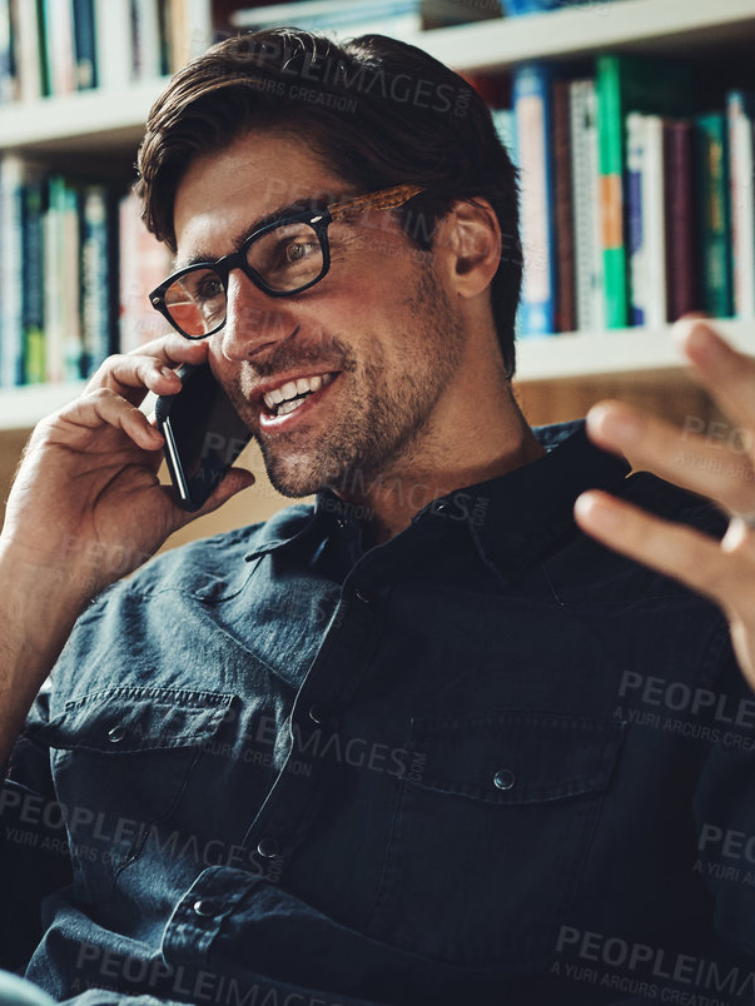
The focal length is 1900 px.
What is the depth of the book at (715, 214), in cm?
180.4
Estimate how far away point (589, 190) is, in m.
1.856
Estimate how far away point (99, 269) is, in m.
2.182
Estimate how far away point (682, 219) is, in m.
1.811
